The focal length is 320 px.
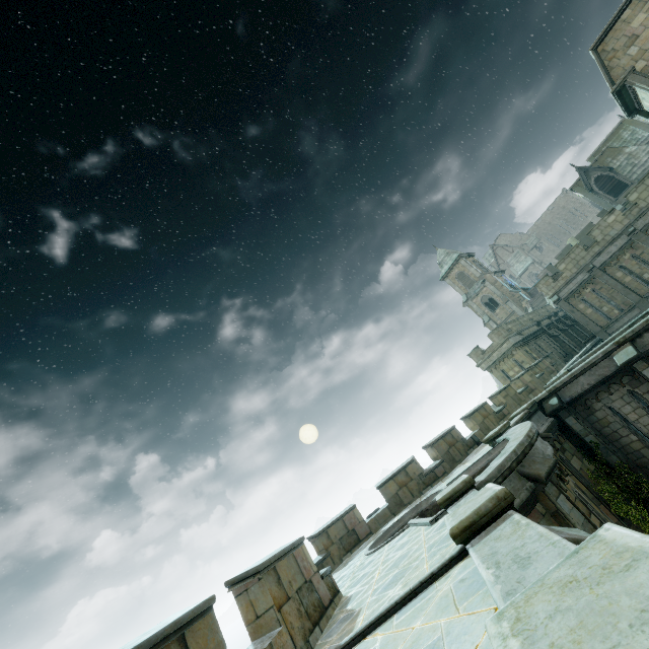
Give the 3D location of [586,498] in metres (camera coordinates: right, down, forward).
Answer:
(6.98, 4.63, 8.64)

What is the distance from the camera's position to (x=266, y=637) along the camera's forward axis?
4945mm

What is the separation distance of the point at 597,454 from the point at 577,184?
133 feet

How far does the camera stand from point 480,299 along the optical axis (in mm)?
52969

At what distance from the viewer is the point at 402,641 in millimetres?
3328

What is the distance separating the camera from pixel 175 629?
352 cm

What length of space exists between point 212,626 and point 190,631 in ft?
1.28

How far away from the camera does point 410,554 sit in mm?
6418

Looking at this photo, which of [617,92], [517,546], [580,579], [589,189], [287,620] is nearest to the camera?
[580,579]

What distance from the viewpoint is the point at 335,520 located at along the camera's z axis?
14.4 meters

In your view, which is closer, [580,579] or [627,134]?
[580,579]

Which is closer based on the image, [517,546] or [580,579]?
[580,579]

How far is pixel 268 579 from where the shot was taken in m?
5.48

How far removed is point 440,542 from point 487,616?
3.36 m

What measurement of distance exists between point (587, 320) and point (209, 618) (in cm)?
3093

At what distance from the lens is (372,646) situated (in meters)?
3.73

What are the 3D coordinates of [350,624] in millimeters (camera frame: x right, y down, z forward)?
(406, 4707, 5098)

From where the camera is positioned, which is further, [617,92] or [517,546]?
[617,92]

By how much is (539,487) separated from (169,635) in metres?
7.56

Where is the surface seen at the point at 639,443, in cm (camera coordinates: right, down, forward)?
(1226, 464, 1263)

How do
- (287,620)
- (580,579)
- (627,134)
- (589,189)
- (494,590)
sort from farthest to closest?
(627,134), (589,189), (287,620), (494,590), (580,579)

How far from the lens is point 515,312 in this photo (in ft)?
162

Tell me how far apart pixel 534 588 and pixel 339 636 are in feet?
15.6
